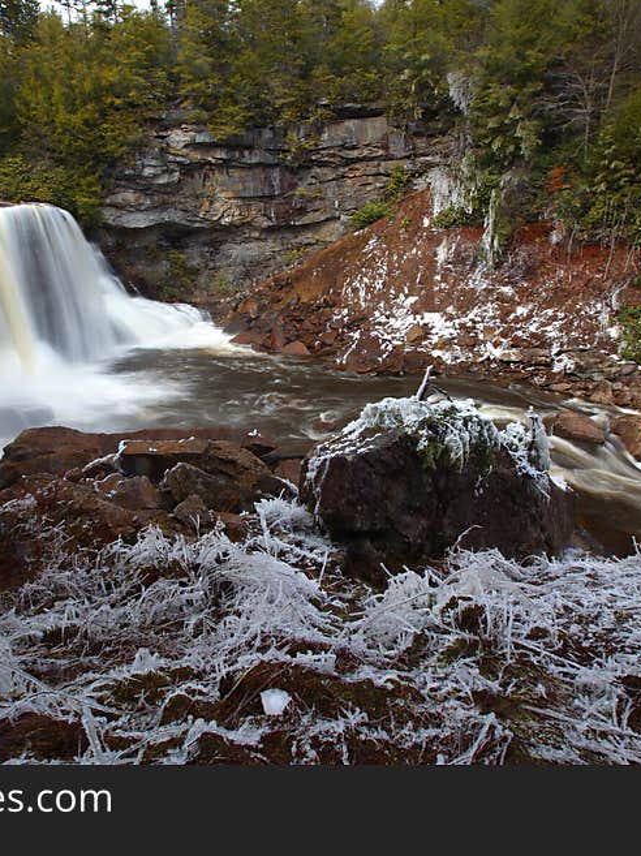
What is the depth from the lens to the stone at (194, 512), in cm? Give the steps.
Edges: (183, 499), (210, 530)
Actual size across the line of sight ≈ 30.8 cm
Apparent size = √((210 - 183)² + (530 - 499)²) = 41 px
Focal length ≈ 500 px
Distance = focal length × actual size / apparent size = 500 × 30.8 / 41 = 375.6 cm
